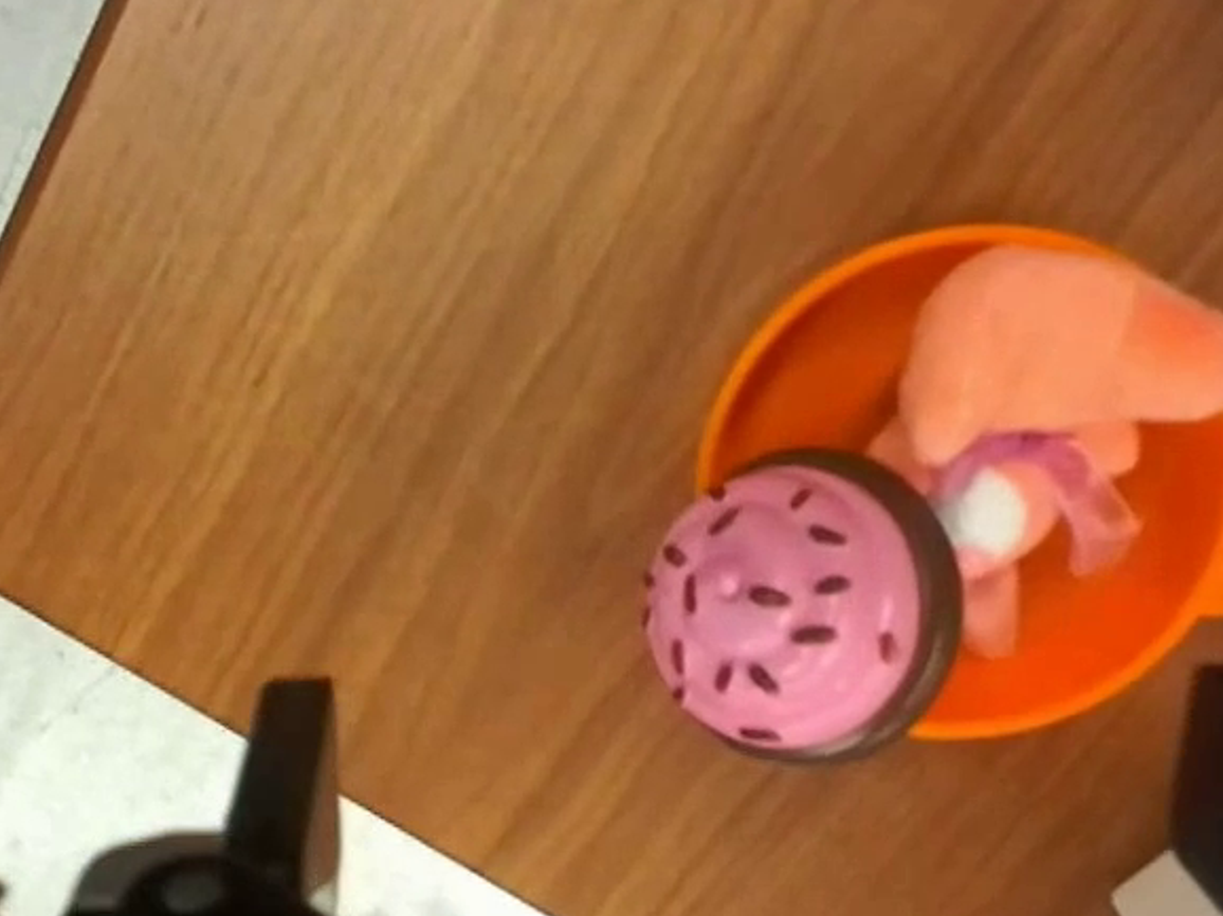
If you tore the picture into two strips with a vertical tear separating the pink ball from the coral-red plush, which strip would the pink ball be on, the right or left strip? Left.
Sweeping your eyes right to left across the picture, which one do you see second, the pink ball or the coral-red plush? The pink ball.
